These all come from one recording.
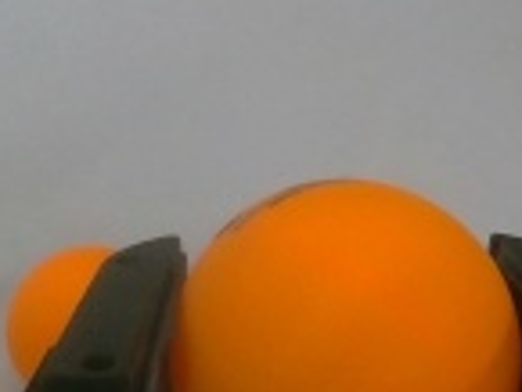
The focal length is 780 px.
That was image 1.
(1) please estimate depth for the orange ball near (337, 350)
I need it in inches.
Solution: 2.7
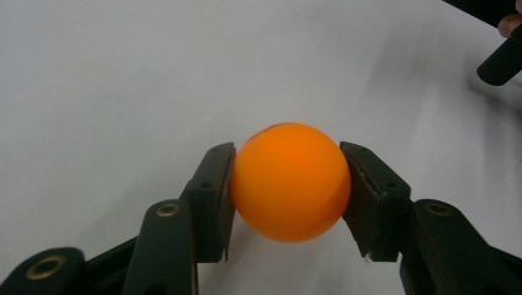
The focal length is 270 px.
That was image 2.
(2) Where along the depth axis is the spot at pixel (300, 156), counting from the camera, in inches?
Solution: 2.8
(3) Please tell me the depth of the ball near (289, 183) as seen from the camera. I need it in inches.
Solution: 2.7
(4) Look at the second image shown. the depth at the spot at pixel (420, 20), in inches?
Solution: 11.3
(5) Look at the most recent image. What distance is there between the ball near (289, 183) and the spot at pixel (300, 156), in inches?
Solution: 0.3
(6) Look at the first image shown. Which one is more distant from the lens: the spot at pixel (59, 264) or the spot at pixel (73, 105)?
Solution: spot at pixel (73, 105)
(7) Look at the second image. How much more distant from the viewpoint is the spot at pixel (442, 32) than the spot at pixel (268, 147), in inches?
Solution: 8.3
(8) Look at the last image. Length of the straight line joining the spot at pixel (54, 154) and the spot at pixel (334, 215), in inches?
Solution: 5.3
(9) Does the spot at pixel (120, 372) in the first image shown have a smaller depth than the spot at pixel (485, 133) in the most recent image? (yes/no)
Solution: Yes.
